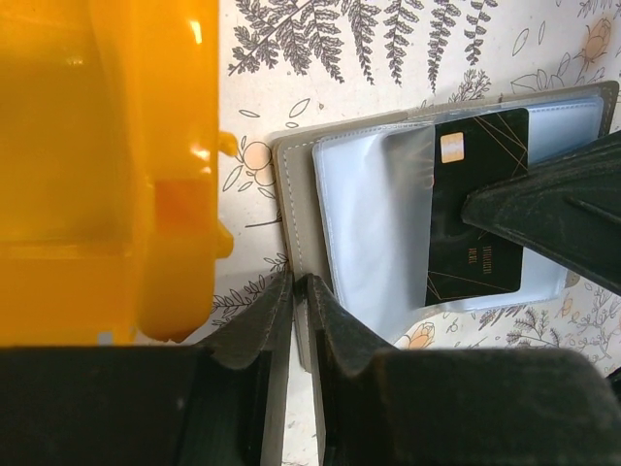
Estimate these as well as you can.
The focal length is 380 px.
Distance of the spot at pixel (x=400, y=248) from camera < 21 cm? yes
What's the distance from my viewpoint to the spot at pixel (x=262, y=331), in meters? 0.088 m
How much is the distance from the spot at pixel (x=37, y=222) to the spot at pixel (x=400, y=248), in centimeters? 12.9 cm
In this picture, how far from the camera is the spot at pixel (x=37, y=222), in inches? 4.1 in
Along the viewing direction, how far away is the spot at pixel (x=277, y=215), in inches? 5.5 in
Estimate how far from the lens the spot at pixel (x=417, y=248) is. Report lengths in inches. 6.5 in
